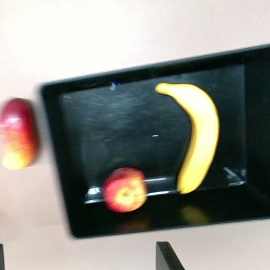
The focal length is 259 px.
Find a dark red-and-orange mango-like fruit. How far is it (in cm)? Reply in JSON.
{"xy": [17, 134], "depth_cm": 40.6}
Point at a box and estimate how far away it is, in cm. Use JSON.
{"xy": [265, 122], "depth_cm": 38.0}
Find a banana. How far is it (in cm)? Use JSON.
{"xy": [201, 138], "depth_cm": 40.6}
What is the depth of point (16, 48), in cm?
42.1
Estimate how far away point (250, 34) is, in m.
0.391
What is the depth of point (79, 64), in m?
0.422
